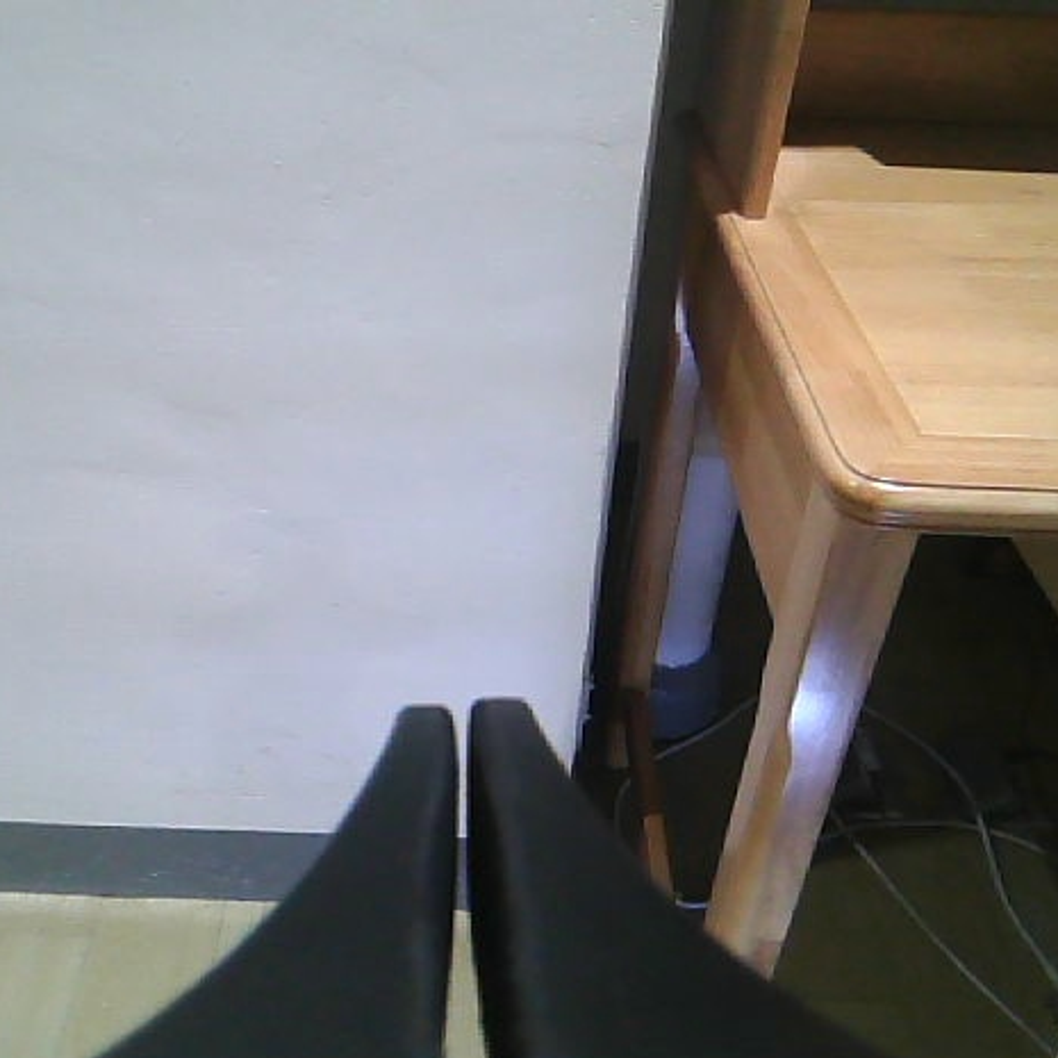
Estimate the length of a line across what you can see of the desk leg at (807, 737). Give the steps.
Physical size ~ 5.1 cm
Edge pixels: (755, 720), (846, 750)
Size in pixels = sqrt((846 - 755)**2 + (750 - 720)**2) = 96 px
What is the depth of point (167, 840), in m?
1.103
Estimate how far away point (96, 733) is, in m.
1.020
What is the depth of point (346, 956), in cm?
7.3
